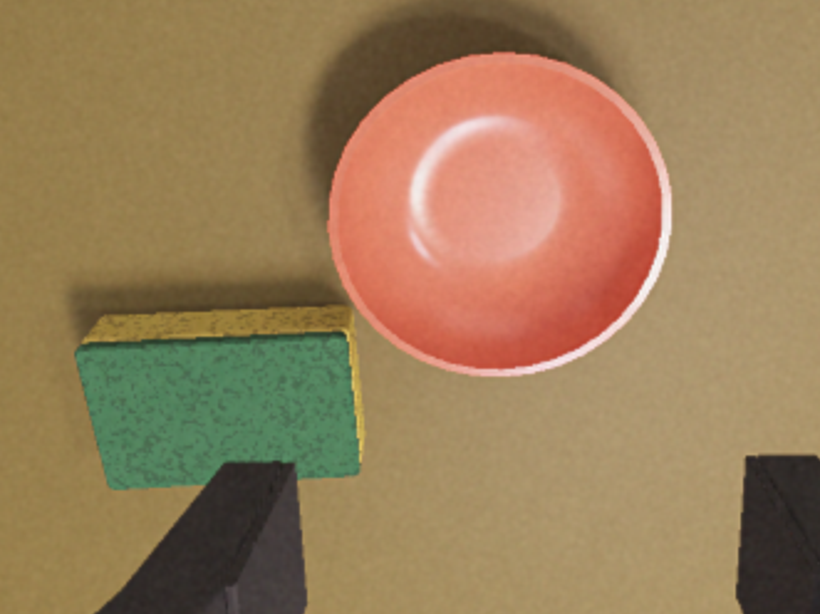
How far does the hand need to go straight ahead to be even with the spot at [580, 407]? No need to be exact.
24 centimeters
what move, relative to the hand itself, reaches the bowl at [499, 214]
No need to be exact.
0 centimeters to the left, 0 centimeters up, 22 centimeters forward
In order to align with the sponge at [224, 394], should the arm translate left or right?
left
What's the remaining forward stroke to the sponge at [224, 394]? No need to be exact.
20 centimeters
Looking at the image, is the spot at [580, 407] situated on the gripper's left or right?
right
